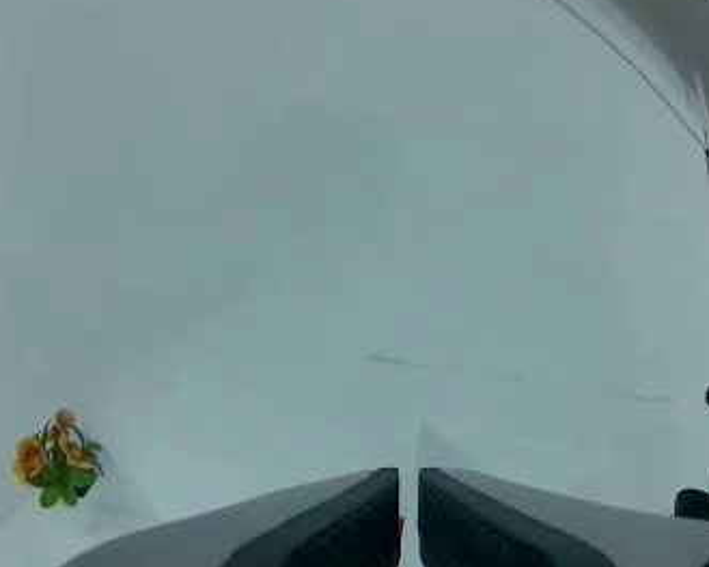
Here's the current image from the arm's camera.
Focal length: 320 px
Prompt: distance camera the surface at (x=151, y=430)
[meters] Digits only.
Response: 0.389

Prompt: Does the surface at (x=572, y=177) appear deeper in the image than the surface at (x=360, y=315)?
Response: yes

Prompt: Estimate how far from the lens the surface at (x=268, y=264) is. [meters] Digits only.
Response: 0.449

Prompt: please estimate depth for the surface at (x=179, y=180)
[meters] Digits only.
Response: 0.426

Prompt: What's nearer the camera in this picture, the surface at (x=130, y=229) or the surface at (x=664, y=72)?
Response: surface at (x=130, y=229)

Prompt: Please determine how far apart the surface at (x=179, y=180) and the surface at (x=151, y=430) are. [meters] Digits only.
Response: 0.341

